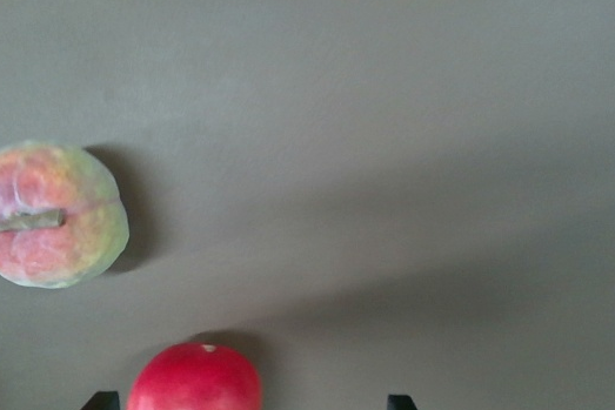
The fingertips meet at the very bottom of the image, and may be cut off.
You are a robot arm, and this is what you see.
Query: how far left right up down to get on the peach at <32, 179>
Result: Left 110 millimeters; up 82 millimeters.
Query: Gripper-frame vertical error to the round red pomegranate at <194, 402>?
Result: Down 32 millimeters.
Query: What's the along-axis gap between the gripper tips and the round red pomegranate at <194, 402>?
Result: 67 millimeters.
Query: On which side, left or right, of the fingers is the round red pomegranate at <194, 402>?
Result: Left.
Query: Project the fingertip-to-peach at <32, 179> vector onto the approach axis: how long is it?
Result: 61 millimeters.
